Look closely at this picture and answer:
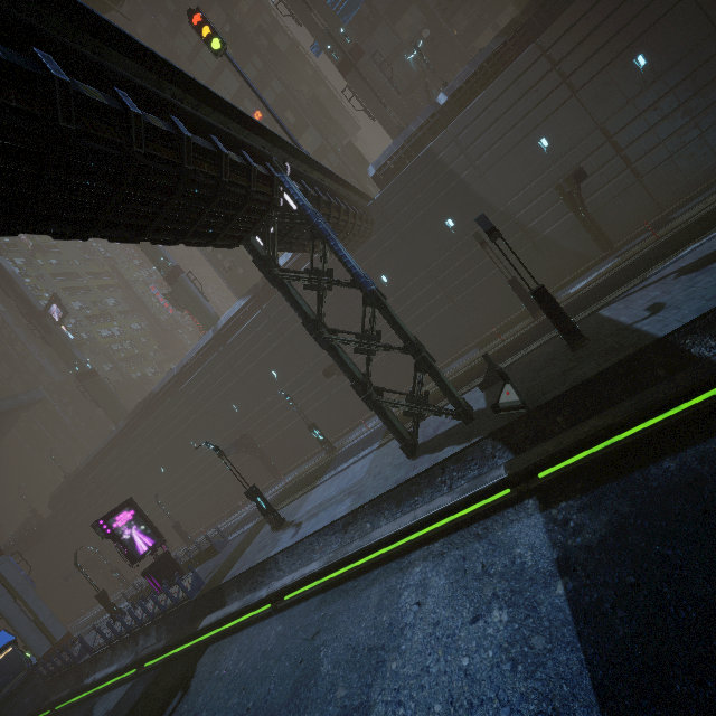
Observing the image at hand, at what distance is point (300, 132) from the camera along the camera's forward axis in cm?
3553

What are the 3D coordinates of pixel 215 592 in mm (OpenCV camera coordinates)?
(-6643, 10915, 16672)

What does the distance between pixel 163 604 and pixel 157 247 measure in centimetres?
3058

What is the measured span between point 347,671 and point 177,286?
3581 cm

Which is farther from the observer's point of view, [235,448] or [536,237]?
[235,448]

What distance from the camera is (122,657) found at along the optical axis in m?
19.6

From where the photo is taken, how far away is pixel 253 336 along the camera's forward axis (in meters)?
29.7

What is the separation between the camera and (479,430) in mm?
11891

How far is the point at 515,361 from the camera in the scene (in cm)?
1534

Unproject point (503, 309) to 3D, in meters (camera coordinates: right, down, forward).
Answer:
(9.76, -3.25, 23.92)

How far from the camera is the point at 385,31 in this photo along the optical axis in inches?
1186

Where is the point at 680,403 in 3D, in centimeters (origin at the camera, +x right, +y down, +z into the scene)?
(722, 101, 801)

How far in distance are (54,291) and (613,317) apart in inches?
2911

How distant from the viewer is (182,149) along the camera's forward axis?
7.94m

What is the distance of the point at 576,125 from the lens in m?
20.4

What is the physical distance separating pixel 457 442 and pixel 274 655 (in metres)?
8.61

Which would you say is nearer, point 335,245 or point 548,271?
point 335,245

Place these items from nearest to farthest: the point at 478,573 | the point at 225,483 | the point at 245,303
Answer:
the point at 478,573, the point at 245,303, the point at 225,483

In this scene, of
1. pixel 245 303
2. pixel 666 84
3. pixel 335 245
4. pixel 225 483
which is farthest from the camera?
pixel 225 483

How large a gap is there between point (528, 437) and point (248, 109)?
1555 inches

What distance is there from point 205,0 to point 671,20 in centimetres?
3935

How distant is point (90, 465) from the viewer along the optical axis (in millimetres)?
40500

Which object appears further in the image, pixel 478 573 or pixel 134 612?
pixel 134 612
